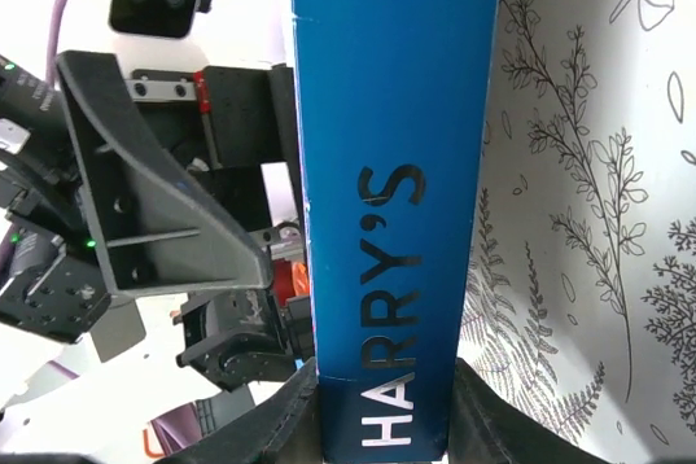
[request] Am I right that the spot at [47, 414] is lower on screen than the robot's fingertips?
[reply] yes
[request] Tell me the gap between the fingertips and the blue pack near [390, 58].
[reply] approx 88 millimetres
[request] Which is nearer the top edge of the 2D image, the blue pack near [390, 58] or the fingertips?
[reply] the blue pack near [390, 58]
